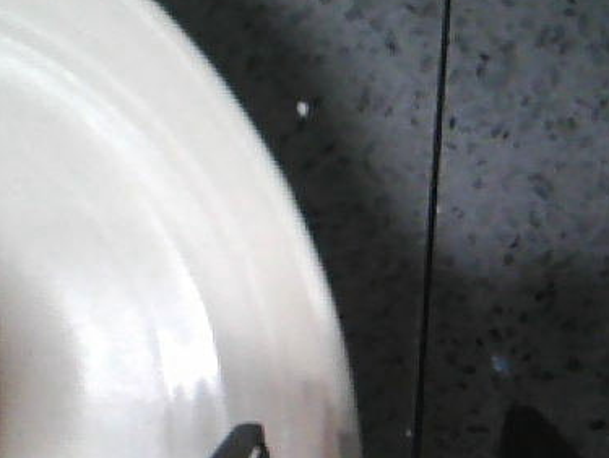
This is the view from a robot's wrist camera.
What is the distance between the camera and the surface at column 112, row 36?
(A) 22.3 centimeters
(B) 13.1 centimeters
B
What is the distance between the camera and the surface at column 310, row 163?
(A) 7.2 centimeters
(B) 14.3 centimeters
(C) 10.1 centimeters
B
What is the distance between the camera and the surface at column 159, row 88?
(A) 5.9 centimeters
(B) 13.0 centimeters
B
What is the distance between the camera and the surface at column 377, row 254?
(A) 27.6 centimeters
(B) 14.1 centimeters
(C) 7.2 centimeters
B
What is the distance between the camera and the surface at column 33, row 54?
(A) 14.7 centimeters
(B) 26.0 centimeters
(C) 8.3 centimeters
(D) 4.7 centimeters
A
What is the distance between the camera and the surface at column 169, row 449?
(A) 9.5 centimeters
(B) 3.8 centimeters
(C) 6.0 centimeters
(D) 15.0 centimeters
D
